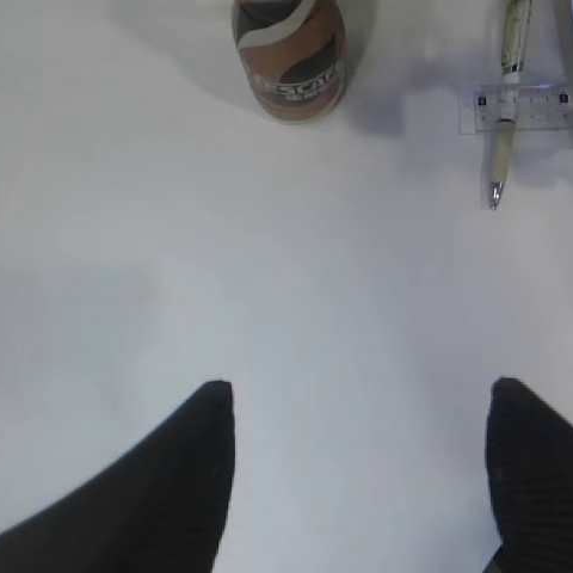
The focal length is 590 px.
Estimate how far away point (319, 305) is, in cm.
35.6
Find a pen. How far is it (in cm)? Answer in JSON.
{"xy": [513, 54], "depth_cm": 36.6}
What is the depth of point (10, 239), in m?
0.358
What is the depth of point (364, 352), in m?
0.354
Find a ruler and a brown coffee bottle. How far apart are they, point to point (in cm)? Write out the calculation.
Ruler: pixel (546, 108), depth ≈ 36.7 cm
Brown coffee bottle: pixel (291, 41), depth ≈ 26.8 cm
Difference across the image ≈ 14.8 cm
Depth difference = 36.7 - 26.8 = 9.9 cm
Total distance = √(difference across the image² + depth difference²) = √(14.8² + 9.9²) = 17.8 cm
